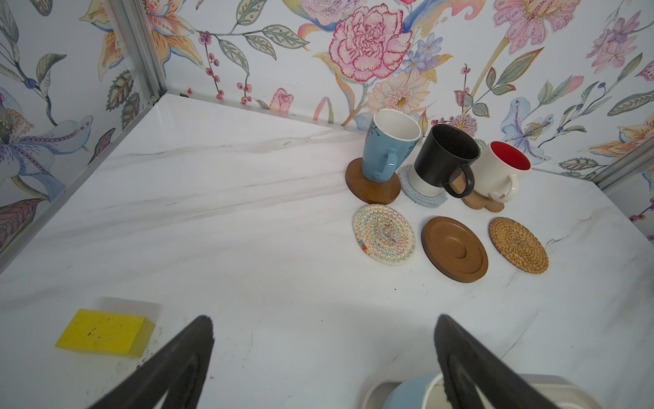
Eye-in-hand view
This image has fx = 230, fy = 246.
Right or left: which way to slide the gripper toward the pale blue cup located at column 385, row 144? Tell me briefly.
Hmm, right.
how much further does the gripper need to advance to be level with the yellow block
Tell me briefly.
7.2 centimeters from the fingertips.
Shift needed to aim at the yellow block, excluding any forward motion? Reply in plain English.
20.7 centimeters left and 10.8 centimeters down to line up with the yellow block.
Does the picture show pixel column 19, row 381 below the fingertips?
Yes.
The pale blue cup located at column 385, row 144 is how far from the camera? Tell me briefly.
Looks like 35.6 centimeters.
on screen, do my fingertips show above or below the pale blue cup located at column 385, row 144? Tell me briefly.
In the image, the fingertips are below the pale blue cup located at column 385, row 144.
